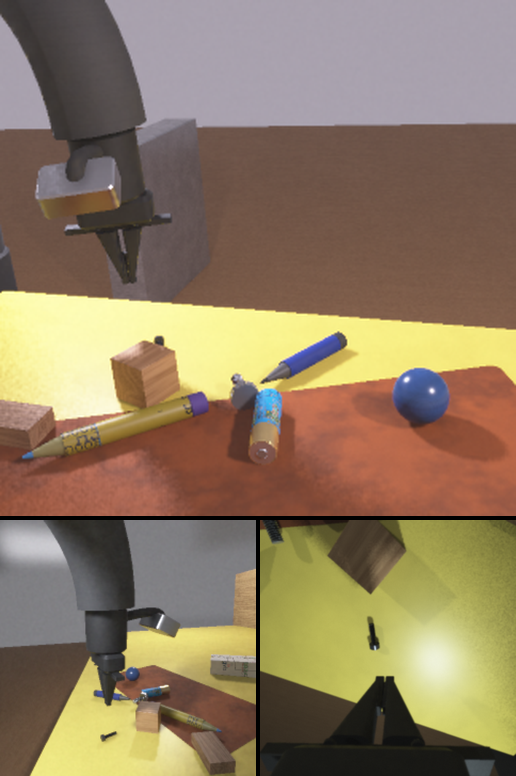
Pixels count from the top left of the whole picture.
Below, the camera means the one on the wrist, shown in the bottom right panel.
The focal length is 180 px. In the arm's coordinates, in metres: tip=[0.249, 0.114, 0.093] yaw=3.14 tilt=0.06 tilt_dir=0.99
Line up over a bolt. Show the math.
Bolt: at (374, 642)
Spot straight below the gripper: (392, 637)
Gap right in the image ≈ -0.017 m
Gap up in the image ≈ -0.002 m
Image right, in the arm's axes = (cos(yaw), sin(yaw)) = (cos(3.14), sin(3.14)) = (-1.000, 0.002)
Image up, in the arm's axes = (-sin(yaw), cos(yaw)) = (-0.002, -1.000)
Move = gap right × image right + gap up × image up = -0.017 × (-1.000, 0.002) + (-0.002) × (-0.002, -1.000) = (0.017, 0.002) m
New position = tip + move = (0.249, 0.114) + (0.017, 0.002) = (0.266, 0.116) m
Distance to move = √(0.017² + 0.002²) = 0.017 m
Lined up before moving (within 0.02 m)? 0.017 < 0.02, so yes
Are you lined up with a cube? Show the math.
Cube: at (366, 552)
Spot straight below the gripper: (392, 637)
Gap right in the image ≈ -0.012 m
Gap up in the image ≈ 0.081 m
Image right, in the arm's axes = (cos(yaw), sin(yaw)) = (cos(3.14), sin(3.14)) = (-1.000, 0.002)
Image up, in the arm's axes = (-sin(yaw), cos(yaw)) = (-0.002, -1.000)
Move = gap right × image right + gap up × image up = -0.012 × (-1.000, 0.002) + 0.081 × (-0.002, -1.000) = (0.012, -0.081) m
New position = tip + move = (0.249, 0.114) + (0.012, -0.081) = (0.261, 0.033) m
Distance to move = √(0.012² + (-0.081)²) = 0.082 m
Lined up (within 0.02 m)? 0.082 ≥ 0.02, so no
